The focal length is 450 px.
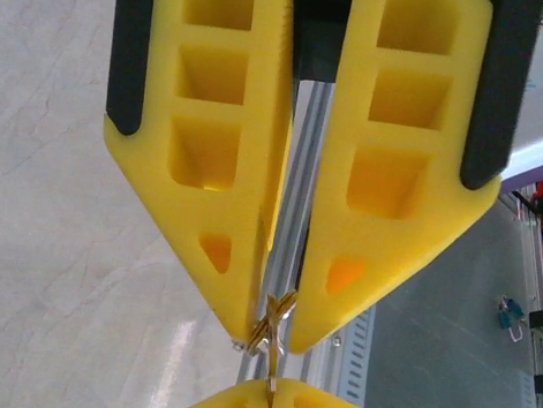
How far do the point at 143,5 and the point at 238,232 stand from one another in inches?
1.49

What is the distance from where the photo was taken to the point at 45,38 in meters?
0.40

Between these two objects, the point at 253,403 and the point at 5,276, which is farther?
the point at 5,276

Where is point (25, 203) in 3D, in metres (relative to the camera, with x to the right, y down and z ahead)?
(-0.186, 0.000, 0.339)

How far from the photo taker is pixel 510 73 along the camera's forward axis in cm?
6.5

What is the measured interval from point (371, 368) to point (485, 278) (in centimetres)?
33.7

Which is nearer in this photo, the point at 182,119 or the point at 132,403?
the point at 182,119

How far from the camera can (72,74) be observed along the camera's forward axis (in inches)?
15.92

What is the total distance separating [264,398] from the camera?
0.08 meters

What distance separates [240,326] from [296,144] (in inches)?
19.65

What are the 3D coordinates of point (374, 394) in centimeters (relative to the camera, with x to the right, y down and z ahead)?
(11.4, 21.1, 48.7)

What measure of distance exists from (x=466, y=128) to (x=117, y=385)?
335mm

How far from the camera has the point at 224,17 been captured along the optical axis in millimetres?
78

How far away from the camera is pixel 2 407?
0.28 m

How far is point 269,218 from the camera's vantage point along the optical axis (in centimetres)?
8.0

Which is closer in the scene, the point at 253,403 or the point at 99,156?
the point at 253,403

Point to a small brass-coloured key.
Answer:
(271, 360)

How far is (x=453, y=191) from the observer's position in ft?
0.22
